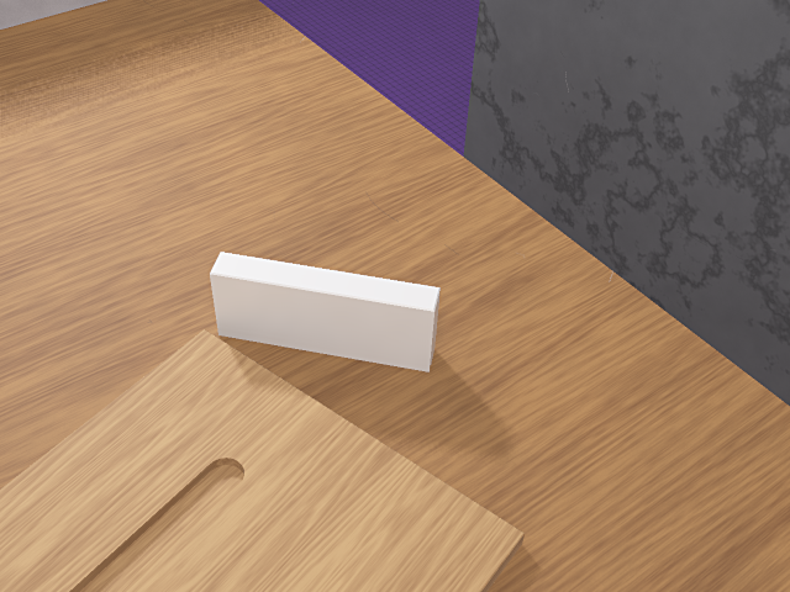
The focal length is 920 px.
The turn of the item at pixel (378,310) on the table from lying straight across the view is 11°.
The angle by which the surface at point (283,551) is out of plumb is 90°.
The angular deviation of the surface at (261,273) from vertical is 90°.
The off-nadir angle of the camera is 45°.
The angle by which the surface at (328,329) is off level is 90°.
